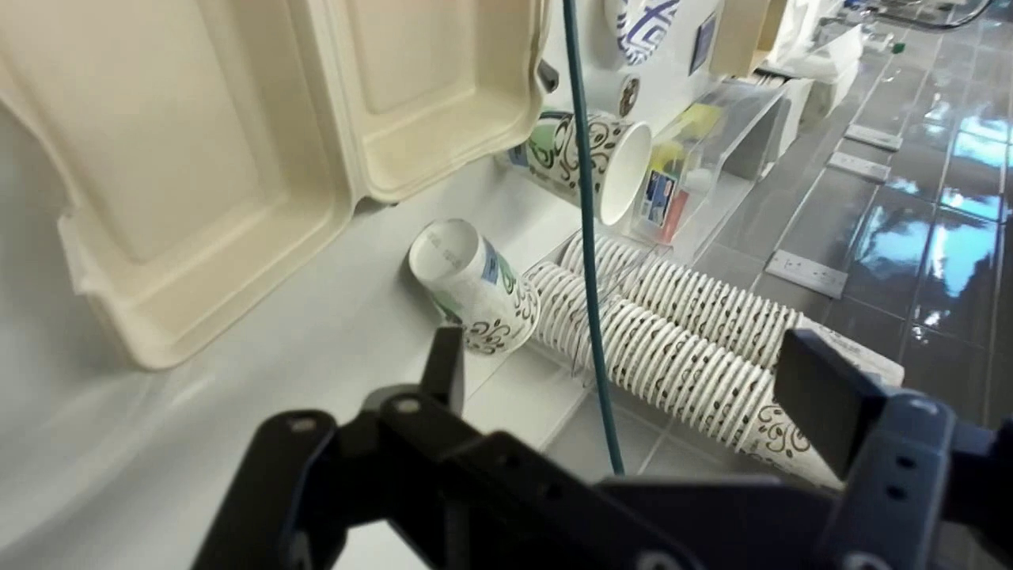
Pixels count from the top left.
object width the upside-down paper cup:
67 mm
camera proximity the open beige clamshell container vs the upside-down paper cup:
the open beige clamshell container
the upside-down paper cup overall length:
136 mm
